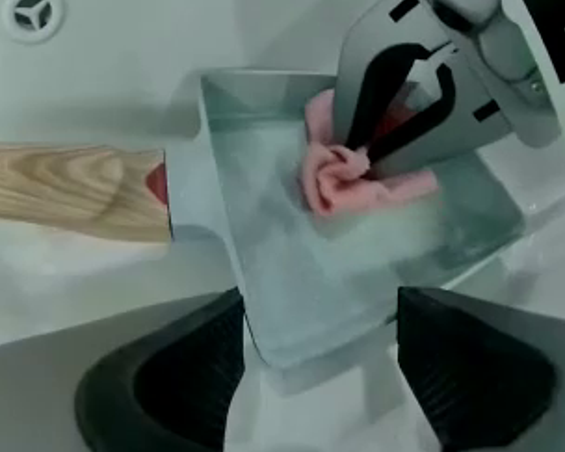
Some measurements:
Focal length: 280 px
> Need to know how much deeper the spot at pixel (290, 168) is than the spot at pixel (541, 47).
12.8 cm.
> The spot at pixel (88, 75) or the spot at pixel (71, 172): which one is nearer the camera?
The spot at pixel (71, 172).
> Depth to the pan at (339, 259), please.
16.0 cm.
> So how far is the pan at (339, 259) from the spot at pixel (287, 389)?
7.5 cm.
